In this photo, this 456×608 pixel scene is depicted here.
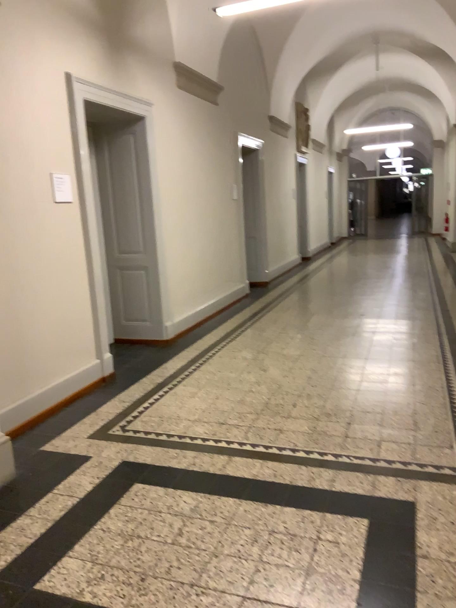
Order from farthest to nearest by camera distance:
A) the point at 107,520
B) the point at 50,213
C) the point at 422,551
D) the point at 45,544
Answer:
the point at 50,213, the point at 107,520, the point at 45,544, the point at 422,551

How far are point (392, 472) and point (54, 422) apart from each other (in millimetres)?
2215

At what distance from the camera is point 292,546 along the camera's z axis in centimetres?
215

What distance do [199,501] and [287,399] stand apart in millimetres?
1426

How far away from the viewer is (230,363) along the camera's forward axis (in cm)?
469

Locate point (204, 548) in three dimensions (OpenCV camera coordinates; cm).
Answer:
(-10, 107, 216)

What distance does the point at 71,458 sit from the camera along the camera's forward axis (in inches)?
118

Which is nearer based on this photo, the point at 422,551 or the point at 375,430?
the point at 422,551

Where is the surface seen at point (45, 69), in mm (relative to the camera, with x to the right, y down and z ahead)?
(-1294, -1626, 3600)

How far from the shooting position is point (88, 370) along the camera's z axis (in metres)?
4.11

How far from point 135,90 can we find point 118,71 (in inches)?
11.0

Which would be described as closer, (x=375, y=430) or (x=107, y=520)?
(x=107, y=520)

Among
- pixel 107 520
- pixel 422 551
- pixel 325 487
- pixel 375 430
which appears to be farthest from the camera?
pixel 375 430

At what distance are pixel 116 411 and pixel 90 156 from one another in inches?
79.4

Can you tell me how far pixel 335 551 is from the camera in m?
2.11

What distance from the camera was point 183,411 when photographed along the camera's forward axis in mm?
3656

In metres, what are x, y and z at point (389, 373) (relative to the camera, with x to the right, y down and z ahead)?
(1.35, 0.63, 4.21)

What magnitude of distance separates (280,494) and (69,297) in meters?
2.24

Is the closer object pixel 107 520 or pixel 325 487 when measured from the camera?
pixel 107 520

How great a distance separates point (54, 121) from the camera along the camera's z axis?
3.70 metres

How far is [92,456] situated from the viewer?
302 cm

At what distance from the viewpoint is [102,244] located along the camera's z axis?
4336 mm

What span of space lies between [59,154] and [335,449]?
2822mm
